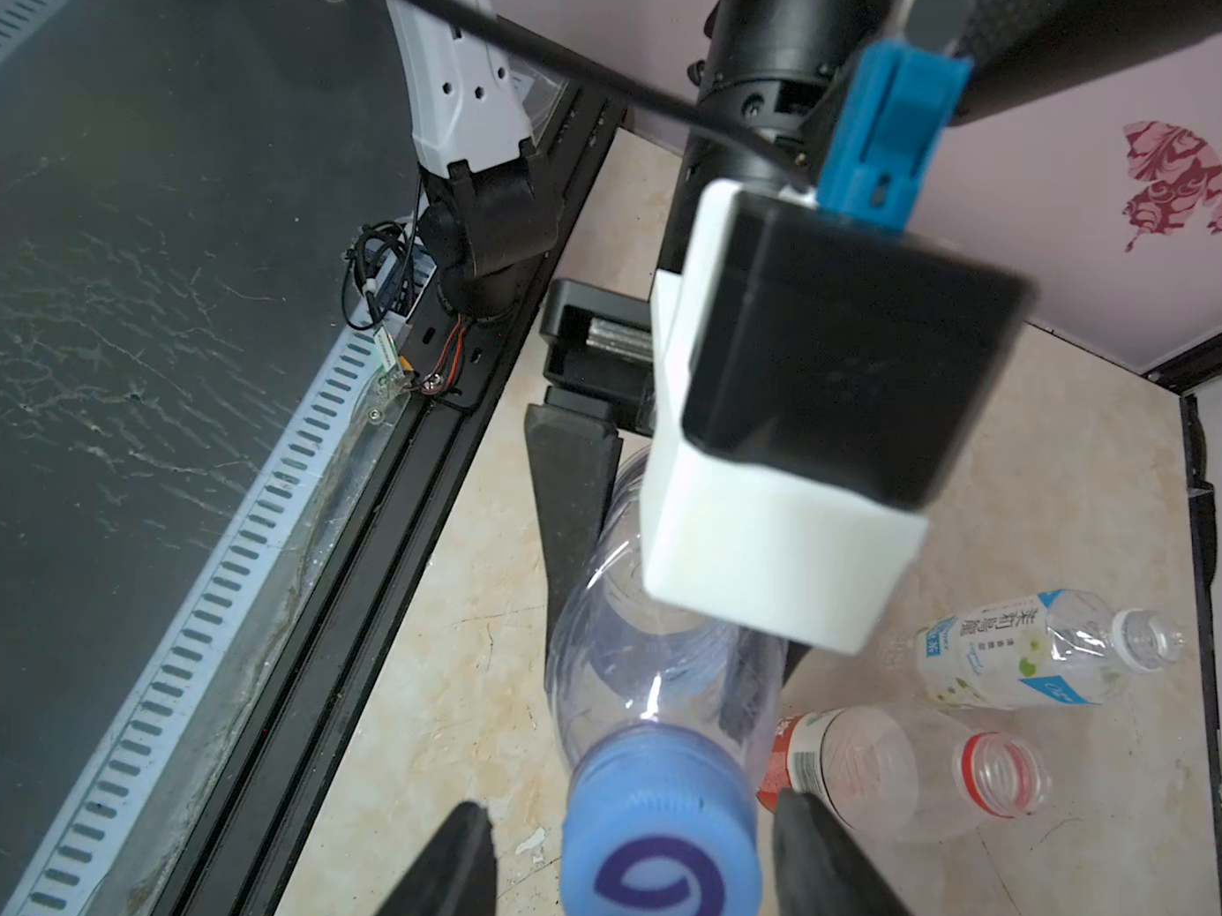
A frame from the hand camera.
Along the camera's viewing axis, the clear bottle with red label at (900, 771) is 11.3 inches out.
